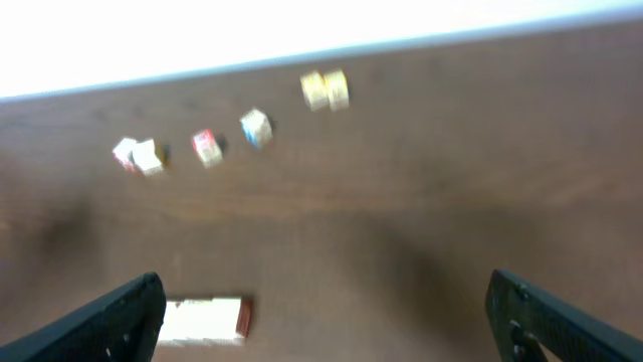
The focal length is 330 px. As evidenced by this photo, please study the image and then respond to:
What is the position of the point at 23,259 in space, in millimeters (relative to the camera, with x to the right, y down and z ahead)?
(-390, 106, 427)

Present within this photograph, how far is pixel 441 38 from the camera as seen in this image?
1.815ft

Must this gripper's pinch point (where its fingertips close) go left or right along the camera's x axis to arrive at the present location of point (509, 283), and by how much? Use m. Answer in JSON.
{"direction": "right", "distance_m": 0.051}

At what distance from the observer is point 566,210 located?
1.088 ft

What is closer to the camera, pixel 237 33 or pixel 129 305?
pixel 129 305

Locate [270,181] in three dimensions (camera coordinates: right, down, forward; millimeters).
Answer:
(-63, 2, 430)

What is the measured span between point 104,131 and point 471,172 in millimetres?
596

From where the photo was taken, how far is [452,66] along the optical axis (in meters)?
0.503

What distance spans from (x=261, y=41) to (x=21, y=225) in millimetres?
469

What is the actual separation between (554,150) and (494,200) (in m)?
0.104

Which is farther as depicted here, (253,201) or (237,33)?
(237,33)

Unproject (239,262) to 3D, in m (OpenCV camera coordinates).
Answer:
(-0.088, 0.093, 0.366)

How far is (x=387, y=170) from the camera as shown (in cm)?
40.5

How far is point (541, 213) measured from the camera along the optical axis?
33.4 cm

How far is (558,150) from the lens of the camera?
37.7 cm

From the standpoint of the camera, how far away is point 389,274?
32.7cm

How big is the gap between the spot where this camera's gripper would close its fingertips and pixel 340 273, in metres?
0.251

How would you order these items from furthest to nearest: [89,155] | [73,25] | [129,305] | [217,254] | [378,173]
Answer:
[73,25]
[89,155]
[378,173]
[217,254]
[129,305]

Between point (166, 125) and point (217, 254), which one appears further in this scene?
point (166, 125)

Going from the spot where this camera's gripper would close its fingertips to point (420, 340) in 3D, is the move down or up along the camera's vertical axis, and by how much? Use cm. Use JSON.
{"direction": "down", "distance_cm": 10.7}

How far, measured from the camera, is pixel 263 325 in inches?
12.56

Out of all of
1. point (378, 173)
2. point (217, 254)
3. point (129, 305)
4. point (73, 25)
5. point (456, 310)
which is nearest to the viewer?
point (129, 305)

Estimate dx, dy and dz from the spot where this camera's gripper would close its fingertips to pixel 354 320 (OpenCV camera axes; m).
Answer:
(0.034, 0.098, 0.212)

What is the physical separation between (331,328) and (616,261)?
267 mm

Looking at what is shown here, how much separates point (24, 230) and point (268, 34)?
0.479 meters

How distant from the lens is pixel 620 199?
1.075 feet

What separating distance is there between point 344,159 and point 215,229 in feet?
0.607
